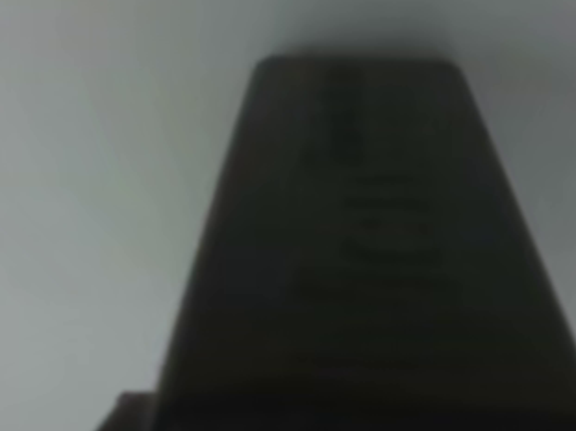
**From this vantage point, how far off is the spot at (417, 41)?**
18.6 centimeters

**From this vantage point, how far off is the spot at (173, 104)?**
19.1 centimeters

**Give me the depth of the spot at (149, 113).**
19.1 centimeters

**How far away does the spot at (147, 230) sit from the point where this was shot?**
19.9 centimeters

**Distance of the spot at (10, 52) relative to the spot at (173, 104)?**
2.8 centimeters

